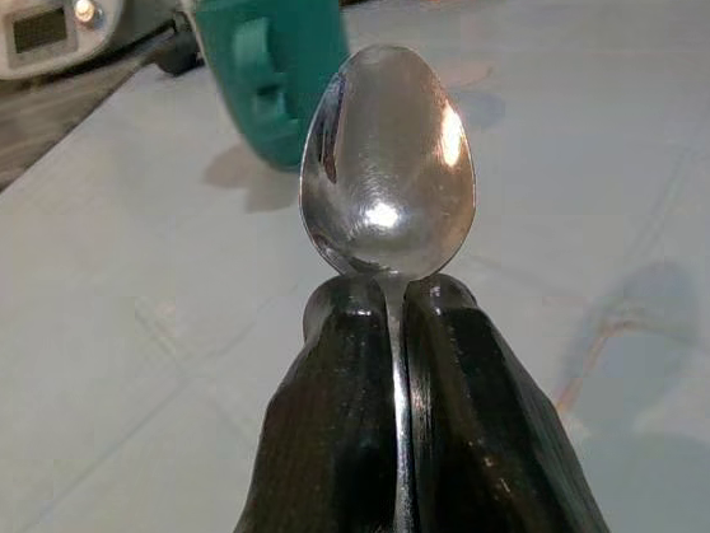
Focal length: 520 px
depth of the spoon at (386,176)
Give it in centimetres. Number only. 11.7
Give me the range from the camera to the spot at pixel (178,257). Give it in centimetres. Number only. 23.1
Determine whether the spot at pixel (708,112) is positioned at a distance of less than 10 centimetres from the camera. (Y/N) N.
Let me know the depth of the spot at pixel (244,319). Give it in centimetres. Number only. 18.8
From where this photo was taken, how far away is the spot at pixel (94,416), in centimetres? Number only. 16.6
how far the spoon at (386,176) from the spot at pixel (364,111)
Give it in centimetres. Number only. 1.6
